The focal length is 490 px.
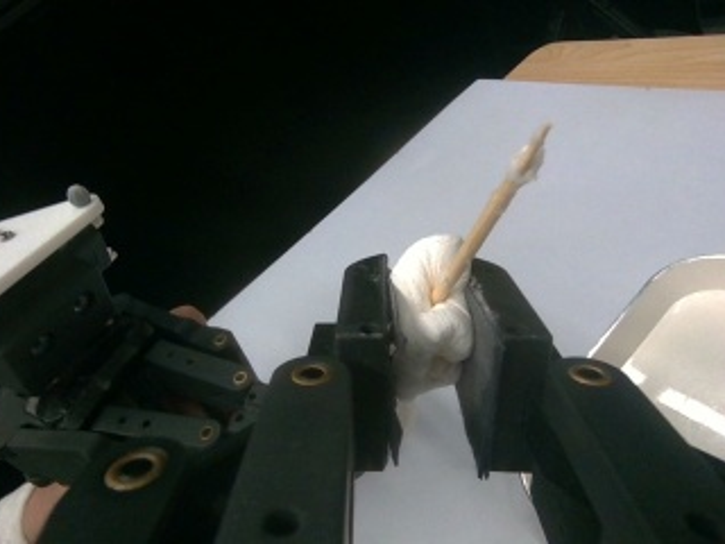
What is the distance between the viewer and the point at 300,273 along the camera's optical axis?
1.504ft

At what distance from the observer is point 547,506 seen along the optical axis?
73 mm

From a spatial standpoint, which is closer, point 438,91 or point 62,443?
point 62,443

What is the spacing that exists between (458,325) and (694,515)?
0.049 meters

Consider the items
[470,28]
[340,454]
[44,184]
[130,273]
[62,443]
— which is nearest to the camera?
[340,454]

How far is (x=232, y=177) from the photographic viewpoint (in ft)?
3.068

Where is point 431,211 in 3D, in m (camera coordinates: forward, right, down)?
(0.412, 0.058, -0.050)

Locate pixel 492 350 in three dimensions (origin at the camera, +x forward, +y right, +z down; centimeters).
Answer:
(7.9, 2.1, 1.3)

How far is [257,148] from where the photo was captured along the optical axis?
93.9 centimetres

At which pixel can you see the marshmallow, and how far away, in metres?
(429, 316), 0.092 metres

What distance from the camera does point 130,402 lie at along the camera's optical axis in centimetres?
18.7

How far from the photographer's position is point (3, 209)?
2.630 ft

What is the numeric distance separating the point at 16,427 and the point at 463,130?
419mm

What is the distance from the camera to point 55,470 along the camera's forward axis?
171 mm

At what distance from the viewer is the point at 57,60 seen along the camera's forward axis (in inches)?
30.63

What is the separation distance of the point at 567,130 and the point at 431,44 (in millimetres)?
757

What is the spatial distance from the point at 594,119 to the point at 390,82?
715mm

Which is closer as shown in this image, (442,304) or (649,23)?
(442,304)
